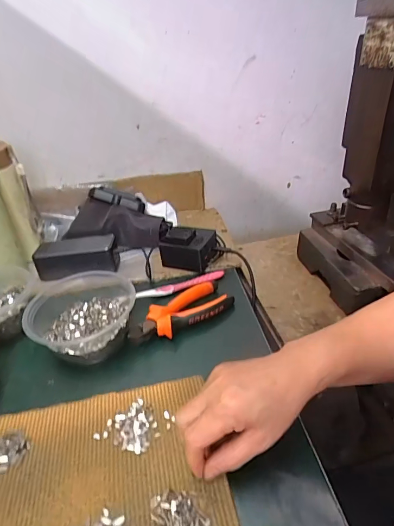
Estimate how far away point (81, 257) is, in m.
0.591
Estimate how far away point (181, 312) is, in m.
0.489
